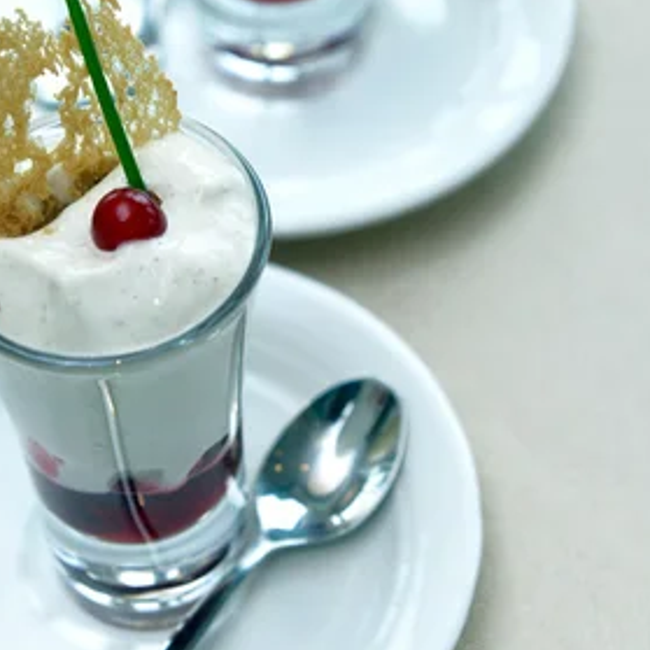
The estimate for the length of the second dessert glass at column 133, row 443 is 3.4 inches.
